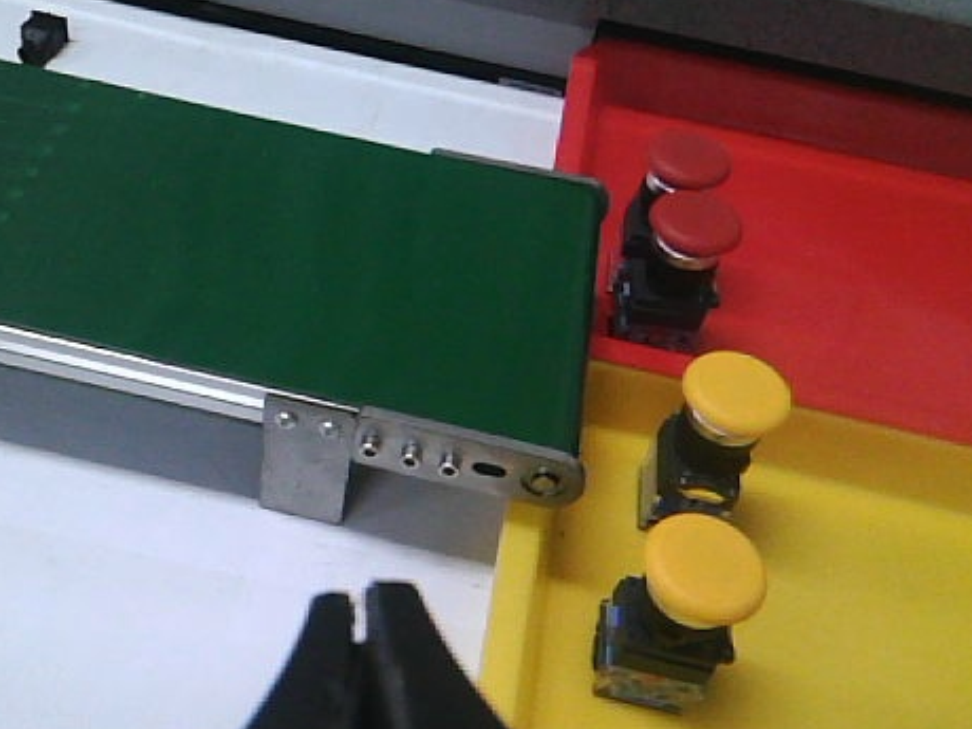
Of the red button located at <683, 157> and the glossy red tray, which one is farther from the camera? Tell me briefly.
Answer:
Farther: the glossy red tray
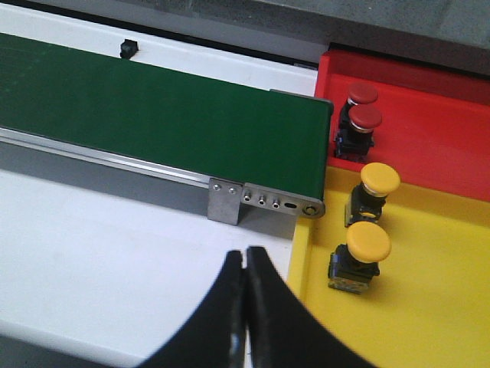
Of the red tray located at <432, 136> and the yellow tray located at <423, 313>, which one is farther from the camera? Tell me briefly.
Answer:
Farther: the red tray
